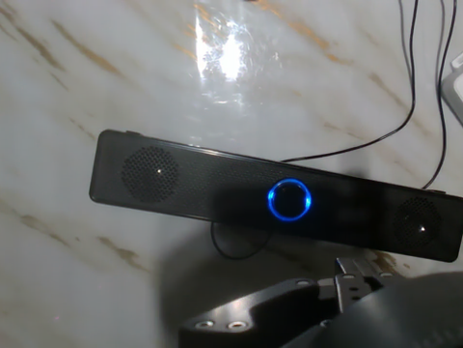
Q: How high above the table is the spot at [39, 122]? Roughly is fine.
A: 0 centimetres
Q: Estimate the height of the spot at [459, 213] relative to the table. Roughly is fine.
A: 6 centimetres
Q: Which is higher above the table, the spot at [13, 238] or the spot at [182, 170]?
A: the spot at [182, 170]
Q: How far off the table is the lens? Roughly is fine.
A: 41 centimetres
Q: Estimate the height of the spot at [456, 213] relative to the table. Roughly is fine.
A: 6 centimetres
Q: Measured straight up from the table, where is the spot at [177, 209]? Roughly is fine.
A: 6 centimetres
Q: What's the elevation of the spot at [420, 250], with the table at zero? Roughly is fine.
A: 6 centimetres
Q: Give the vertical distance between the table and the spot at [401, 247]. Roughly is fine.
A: 6 centimetres
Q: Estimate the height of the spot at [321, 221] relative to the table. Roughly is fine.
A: 6 centimetres
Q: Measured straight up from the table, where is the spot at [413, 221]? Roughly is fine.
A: 6 centimetres
